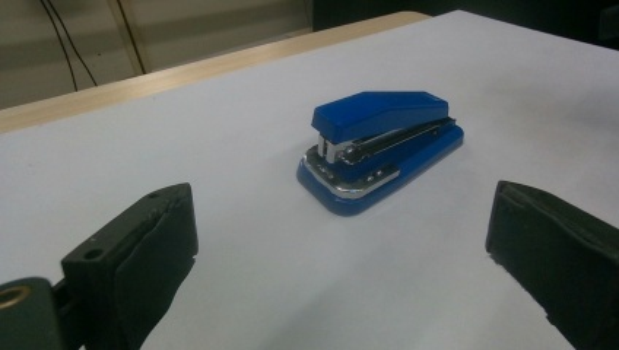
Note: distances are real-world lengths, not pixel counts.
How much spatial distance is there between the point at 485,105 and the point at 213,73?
30.3cm

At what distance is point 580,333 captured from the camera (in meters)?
0.066

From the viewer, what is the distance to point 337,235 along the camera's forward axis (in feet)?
0.608

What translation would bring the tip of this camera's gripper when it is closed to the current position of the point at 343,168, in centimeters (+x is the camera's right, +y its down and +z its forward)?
(1.2, -1.2, 8.4)

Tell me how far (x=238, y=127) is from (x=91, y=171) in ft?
0.365

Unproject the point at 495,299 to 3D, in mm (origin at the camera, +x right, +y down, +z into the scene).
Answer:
(93, 63, 158)

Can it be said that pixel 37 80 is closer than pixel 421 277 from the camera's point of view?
No

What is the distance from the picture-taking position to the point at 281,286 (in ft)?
0.530

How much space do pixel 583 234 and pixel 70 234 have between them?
0.755 feet

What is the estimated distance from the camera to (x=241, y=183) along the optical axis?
21.7cm

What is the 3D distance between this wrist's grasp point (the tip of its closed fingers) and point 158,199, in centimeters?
5.8

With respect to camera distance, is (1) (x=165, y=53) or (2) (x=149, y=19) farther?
(1) (x=165, y=53)

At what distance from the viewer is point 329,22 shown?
1.188m

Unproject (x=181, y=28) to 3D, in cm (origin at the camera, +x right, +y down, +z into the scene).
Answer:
(-53.1, -61.0, 130.5)

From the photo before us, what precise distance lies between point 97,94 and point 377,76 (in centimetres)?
30.8

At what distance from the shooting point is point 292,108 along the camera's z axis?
0.950 feet

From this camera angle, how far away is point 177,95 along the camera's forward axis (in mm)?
304

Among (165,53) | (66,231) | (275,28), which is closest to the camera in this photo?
(66,231)

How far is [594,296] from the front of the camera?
0.203 feet

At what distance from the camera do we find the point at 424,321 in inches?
5.89

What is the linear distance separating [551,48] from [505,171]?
0.956 feet

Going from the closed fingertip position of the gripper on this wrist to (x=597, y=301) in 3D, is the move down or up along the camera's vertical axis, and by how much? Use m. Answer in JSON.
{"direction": "down", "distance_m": 0.017}

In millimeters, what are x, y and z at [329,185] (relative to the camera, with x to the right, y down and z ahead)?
(12, 6, 194)

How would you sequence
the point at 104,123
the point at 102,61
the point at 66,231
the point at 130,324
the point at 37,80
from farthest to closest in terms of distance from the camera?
the point at 102,61
the point at 37,80
the point at 104,123
the point at 66,231
the point at 130,324

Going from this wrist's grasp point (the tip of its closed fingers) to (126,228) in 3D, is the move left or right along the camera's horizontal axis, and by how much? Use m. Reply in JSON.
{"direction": "left", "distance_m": 0.048}

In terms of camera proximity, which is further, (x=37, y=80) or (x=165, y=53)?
(x=165, y=53)

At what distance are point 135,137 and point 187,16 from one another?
1.269 m
